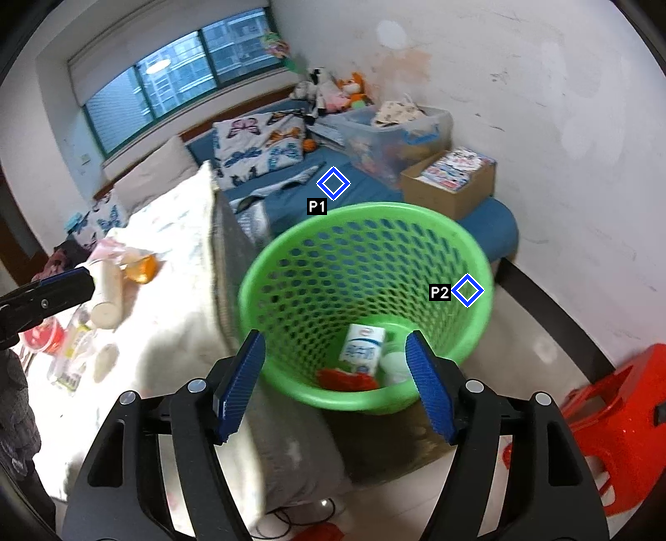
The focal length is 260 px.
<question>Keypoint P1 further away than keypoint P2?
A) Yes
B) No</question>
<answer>A</answer>
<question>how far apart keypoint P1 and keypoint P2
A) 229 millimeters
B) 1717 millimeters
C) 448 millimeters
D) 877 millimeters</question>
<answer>D</answer>
